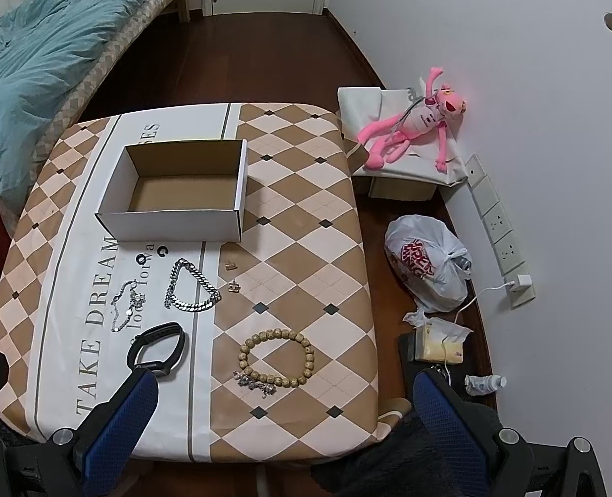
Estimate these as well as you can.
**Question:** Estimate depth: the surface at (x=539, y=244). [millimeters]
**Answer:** 568mm.

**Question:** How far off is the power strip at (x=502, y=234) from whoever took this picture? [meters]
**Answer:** 0.696m.

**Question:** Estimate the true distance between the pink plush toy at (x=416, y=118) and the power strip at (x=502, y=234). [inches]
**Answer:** 17.1in.

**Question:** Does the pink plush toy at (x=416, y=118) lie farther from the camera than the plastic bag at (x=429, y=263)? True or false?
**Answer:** True.

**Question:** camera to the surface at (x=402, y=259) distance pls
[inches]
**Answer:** 30.8in.

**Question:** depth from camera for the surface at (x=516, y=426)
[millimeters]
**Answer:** 567mm.

